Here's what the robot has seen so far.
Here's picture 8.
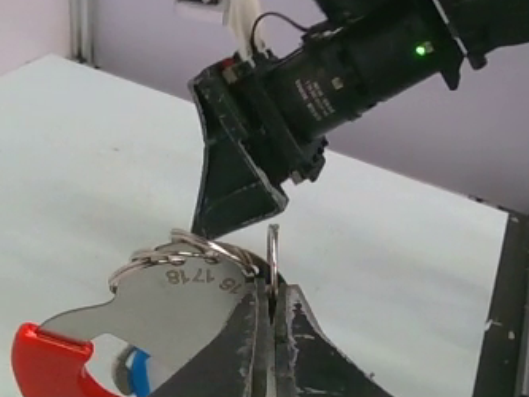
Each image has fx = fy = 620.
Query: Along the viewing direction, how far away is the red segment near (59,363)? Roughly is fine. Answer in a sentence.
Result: As far as I can tell, the red segment near (59,363) is 0.17 m from the camera.
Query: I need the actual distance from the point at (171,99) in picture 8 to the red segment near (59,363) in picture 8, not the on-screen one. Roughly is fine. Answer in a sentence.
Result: Between the point at (171,99) in picture 8 and the red segment near (59,363) in picture 8, the distance is 0.75 m.
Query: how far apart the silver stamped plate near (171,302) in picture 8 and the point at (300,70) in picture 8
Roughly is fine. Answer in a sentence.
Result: The distance of the silver stamped plate near (171,302) in picture 8 from the point at (300,70) in picture 8 is about 0.26 m.
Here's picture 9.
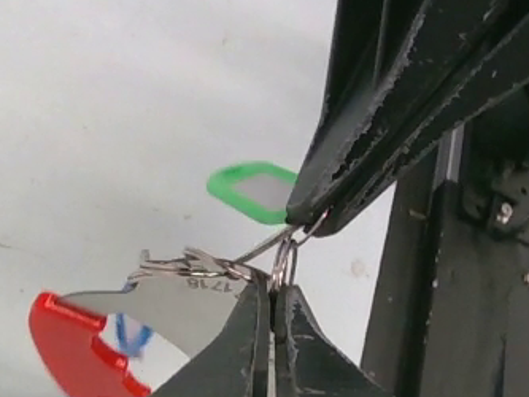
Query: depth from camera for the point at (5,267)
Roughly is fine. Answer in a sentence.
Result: The distance from the camera to the point at (5,267) is 0.34 m.
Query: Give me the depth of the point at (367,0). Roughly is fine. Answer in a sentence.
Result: The distance from the camera to the point at (367,0) is 0.17 m.
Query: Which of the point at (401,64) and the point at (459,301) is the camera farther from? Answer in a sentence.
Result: From the camera's viewpoint, the farther of the point at (401,64) and the point at (459,301) is the point at (459,301).
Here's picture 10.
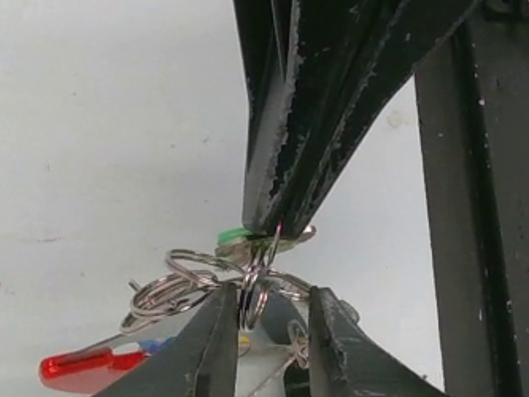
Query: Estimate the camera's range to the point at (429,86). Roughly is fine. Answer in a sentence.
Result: The point at (429,86) lies at roughly 0.41 m from the camera.
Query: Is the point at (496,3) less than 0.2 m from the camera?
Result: Nope.
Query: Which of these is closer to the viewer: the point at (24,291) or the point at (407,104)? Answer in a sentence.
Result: The nearer to the camera, of the point at (24,291) and the point at (407,104), is the point at (24,291).
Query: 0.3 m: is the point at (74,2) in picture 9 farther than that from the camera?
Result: Yep.
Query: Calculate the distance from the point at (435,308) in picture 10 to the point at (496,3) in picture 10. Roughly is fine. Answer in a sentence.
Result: Going straight from the point at (435,308) in picture 10 to the point at (496,3) in picture 10 covers 0.22 m.
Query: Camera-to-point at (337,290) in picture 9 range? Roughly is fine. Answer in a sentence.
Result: The point at (337,290) in picture 9 lies at roughly 0.41 m from the camera.
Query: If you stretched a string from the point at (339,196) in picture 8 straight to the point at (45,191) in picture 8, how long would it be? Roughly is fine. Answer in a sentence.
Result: The direct distance between the point at (339,196) in picture 8 and the point at (45,191) in picture 8 works out to 0.33 m.
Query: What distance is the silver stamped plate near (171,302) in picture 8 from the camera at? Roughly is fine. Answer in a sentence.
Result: The camera is separated from the silver stamped plate near (171,302) in picture 8 by 0.16 m.
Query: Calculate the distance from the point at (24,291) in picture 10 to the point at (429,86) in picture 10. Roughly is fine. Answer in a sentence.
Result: The actual distance between the point at (24,291) in picture 10 and the point at (429,86) in picture 10 is close to 0.28 m.
